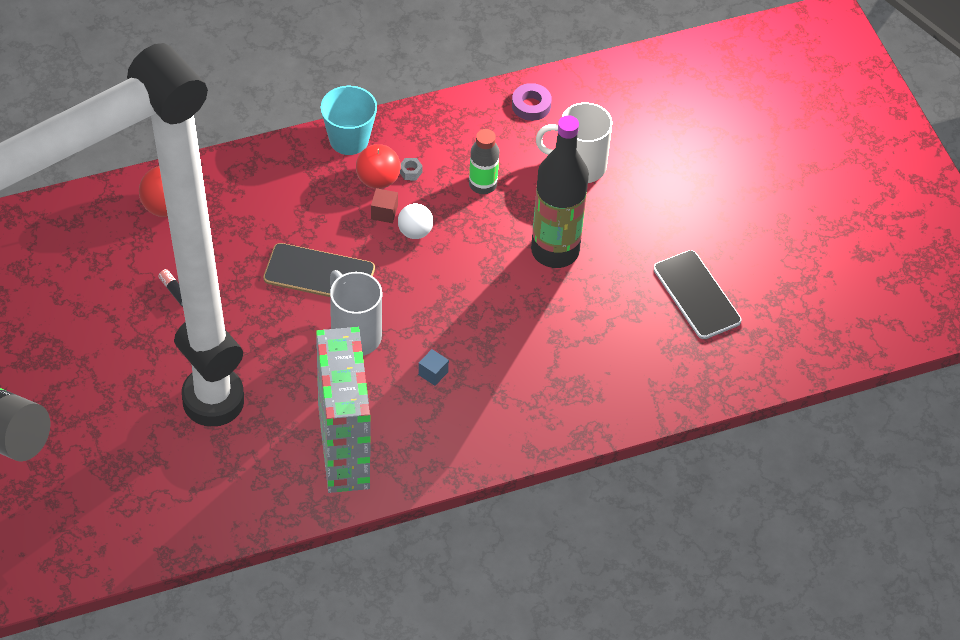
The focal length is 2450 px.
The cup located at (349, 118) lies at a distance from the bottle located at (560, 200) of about 0.5 m.
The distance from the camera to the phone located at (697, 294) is 3.8 m.
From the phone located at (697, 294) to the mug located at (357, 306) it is 0.5 m.
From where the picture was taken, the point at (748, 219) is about 3.9 m away.
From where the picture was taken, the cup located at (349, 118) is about 3.9 m away.
